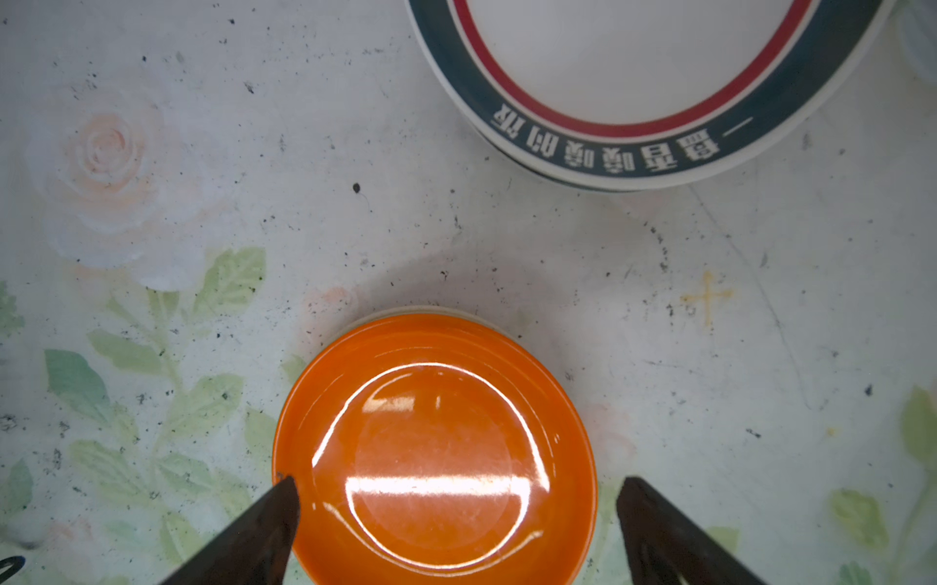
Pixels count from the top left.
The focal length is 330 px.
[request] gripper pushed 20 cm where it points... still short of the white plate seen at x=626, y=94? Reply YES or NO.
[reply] NO
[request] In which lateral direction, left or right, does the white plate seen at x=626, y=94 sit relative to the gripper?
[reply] right
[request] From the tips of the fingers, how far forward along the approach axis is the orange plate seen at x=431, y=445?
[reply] 6.0 cm
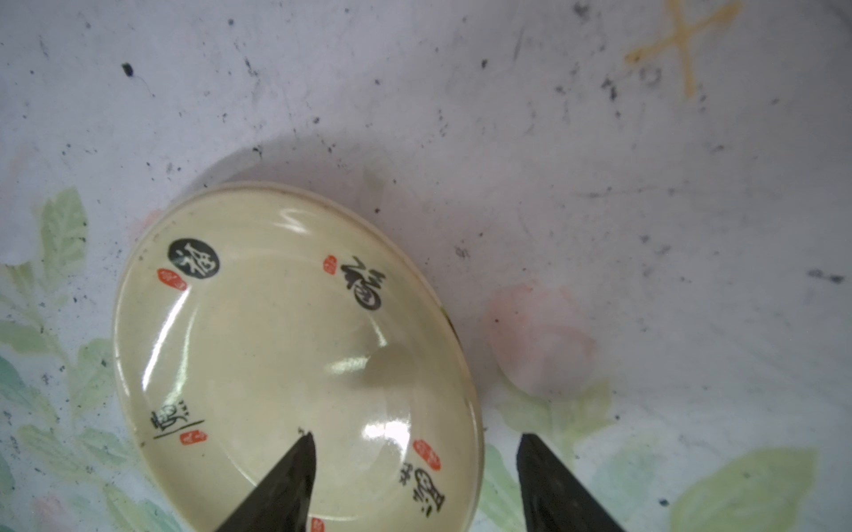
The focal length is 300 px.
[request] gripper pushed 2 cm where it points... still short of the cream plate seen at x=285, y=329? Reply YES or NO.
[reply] YES
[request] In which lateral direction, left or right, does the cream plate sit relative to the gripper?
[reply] left
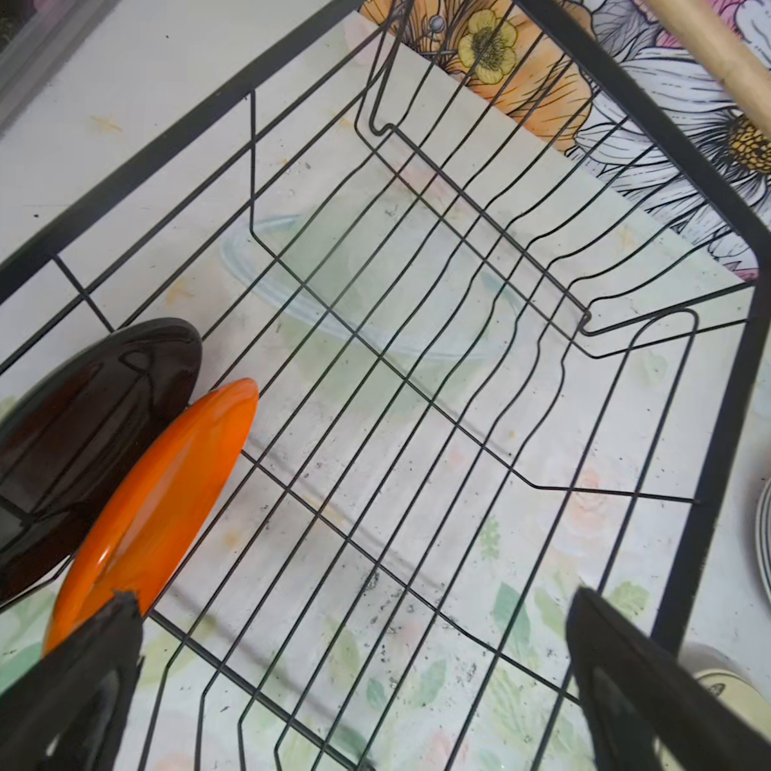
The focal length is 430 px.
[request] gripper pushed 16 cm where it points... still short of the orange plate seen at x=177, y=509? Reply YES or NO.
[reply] NO
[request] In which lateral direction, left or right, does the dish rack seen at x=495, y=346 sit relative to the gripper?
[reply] right
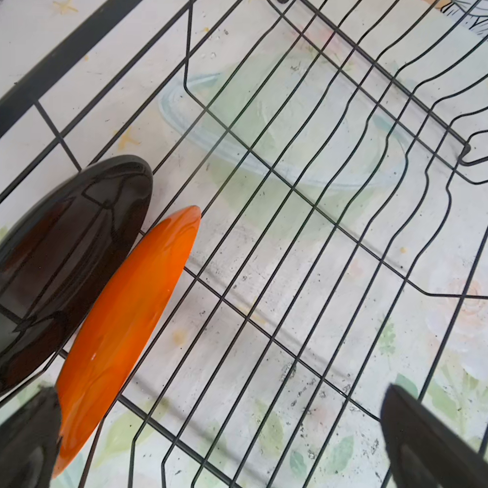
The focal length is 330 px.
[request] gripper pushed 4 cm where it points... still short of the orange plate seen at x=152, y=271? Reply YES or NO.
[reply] YES
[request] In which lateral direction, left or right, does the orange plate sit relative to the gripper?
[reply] left
